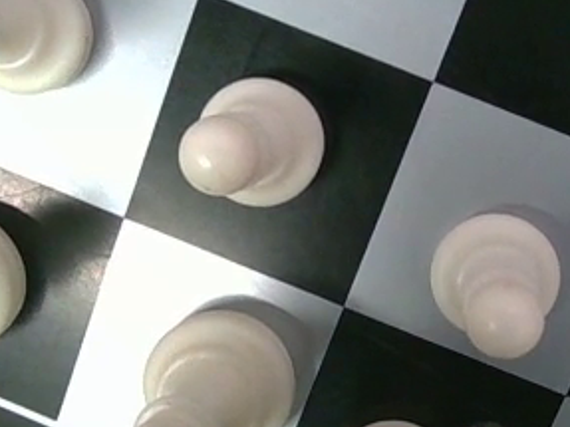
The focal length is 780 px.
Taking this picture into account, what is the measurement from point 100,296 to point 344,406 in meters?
0.036

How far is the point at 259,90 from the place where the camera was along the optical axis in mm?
95

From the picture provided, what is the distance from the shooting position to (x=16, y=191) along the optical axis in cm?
10.9

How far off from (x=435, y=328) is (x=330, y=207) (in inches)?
0.82

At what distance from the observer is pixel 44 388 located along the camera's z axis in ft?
0.373

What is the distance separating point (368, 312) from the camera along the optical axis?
0.334 ft

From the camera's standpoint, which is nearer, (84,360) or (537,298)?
(537,298)

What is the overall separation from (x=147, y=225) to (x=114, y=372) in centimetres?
2.1

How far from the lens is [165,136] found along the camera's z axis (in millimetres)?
103

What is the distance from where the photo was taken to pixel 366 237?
0.328ft

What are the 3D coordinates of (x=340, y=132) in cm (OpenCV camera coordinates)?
(0.7, -1.0, 9.8)

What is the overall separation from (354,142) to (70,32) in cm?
3.8

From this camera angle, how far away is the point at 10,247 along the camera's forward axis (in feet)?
0.354

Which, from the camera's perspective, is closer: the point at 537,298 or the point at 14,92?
the point at 537,298

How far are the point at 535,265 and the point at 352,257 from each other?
24 millimetres

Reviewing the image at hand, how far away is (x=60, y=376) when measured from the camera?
113 mm

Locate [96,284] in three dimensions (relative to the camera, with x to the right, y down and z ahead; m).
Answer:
(-0.025, 0.010, 0.109)

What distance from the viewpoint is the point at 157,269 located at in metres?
0.107

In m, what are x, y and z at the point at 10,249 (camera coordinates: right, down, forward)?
(-0.036, 0.005, 0.108)

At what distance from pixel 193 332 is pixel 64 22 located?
0.042 m
